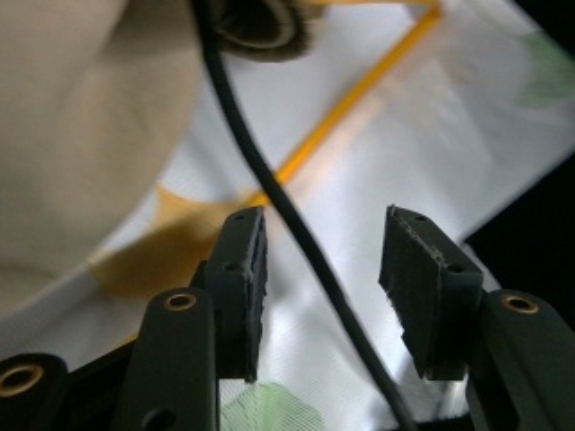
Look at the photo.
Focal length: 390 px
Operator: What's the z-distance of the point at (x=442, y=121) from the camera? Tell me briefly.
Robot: 219mm.
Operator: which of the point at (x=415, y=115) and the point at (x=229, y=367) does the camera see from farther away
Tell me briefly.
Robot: Probably the point at (x=415, y=115).
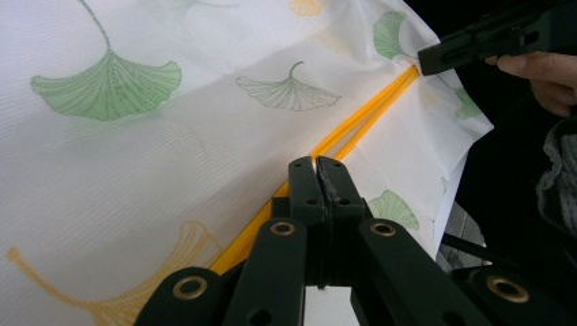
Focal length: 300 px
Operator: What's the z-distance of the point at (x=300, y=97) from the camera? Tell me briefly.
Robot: 196mm.
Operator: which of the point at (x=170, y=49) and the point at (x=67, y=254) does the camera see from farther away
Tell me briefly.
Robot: Probably the point at (x=170, y=49).
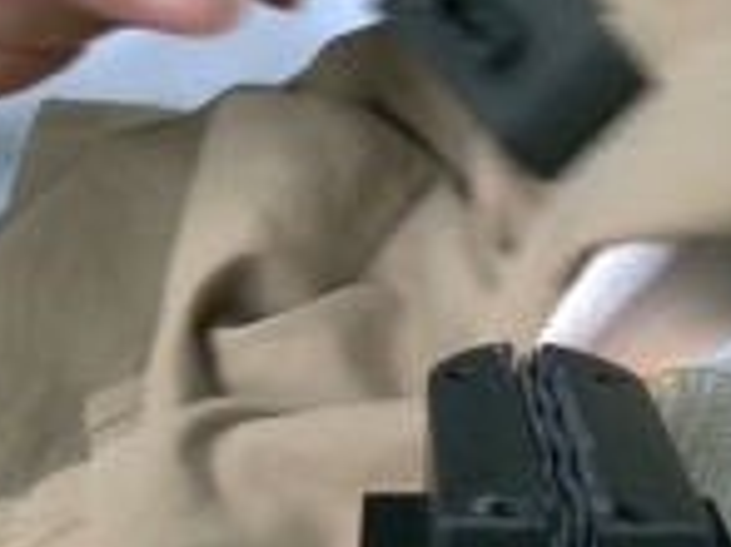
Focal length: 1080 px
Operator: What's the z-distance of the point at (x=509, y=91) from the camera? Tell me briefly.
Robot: 161mm.
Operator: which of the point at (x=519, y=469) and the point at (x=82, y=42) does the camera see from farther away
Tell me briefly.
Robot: Probably the point at (x=82, y=42).
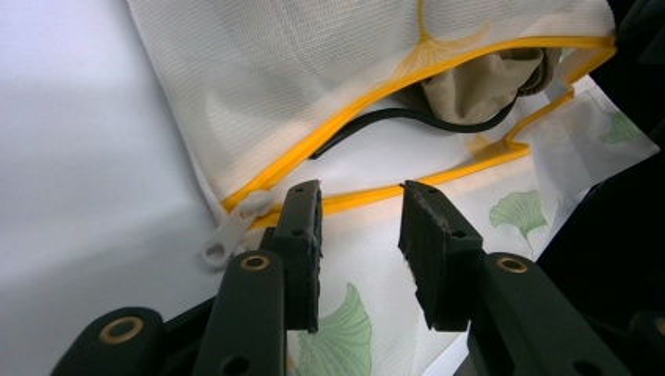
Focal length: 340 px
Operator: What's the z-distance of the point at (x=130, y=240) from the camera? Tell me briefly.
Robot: 97mm.
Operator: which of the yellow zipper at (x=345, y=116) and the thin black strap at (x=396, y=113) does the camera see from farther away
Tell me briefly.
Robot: Probably the thin black strap.
